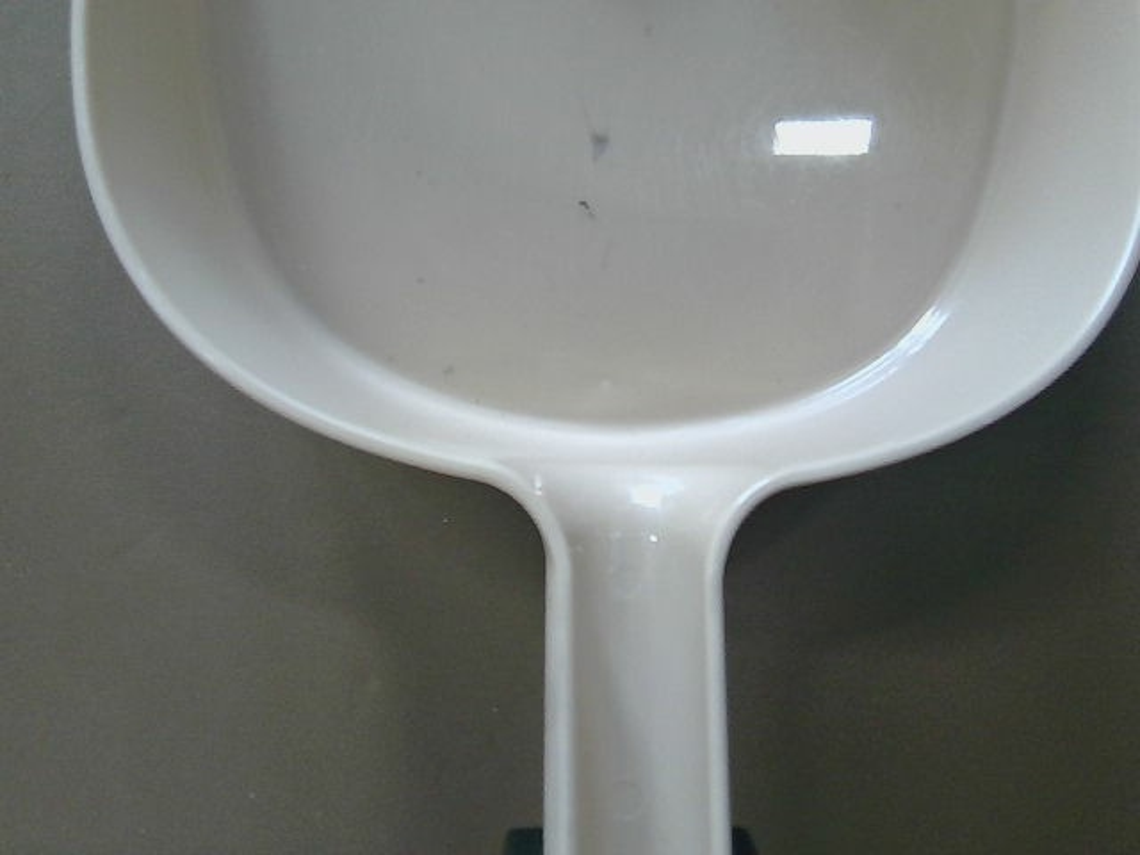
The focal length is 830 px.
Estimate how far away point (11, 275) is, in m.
0.206
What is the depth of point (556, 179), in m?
0.206
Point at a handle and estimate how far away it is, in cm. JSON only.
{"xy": [635, 544], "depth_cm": 13.9}
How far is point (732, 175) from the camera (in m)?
0.208
